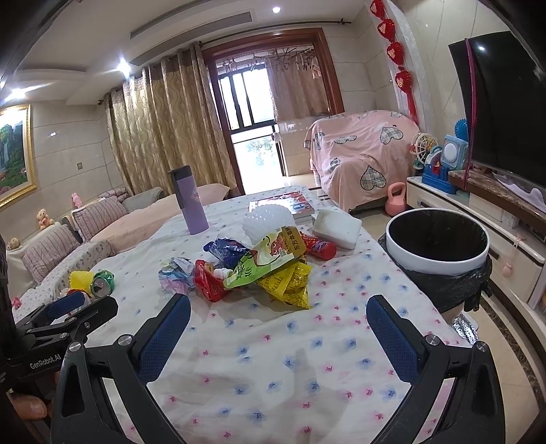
**hey which is further back, the black liner or the yellow wrapper**
black liner

**Set the gripper width for the white foam block: how wide is it? Measure in metres.**
0.079

**Guess how far the white foam block is from the lens. Measure in metres.**
0.343

**how far is the yellow wrapper at (288, 285) from the white foam block at (336, 226) in real life
Measure in metres.**
0.151

